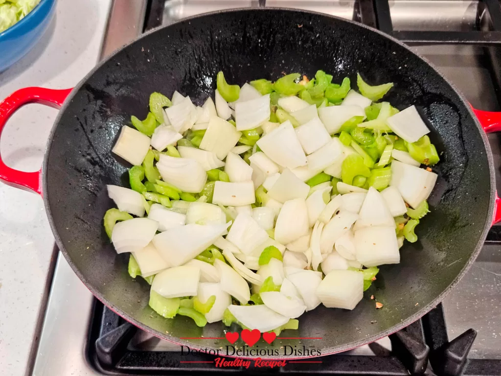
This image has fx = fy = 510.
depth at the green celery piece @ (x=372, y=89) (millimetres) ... 451
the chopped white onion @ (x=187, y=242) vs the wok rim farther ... chopped white onion
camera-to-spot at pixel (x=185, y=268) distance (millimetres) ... 372
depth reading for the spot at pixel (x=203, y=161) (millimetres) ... 429
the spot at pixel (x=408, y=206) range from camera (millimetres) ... 421
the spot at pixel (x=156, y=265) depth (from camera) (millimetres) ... 379
